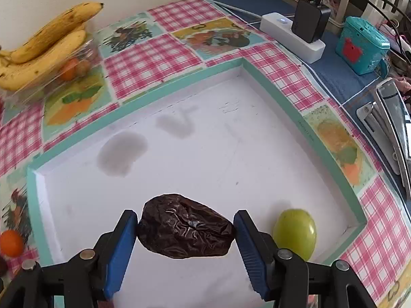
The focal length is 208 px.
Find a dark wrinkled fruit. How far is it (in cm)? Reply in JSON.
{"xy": [186, 226], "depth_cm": 9.8}
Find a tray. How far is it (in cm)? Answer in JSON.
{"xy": [29, 181], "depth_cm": 18.9}
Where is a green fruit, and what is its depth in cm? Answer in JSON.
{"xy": [295, 233], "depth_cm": 13.6}
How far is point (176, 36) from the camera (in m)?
0.302
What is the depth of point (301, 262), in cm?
6.6
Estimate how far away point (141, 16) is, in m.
0.345
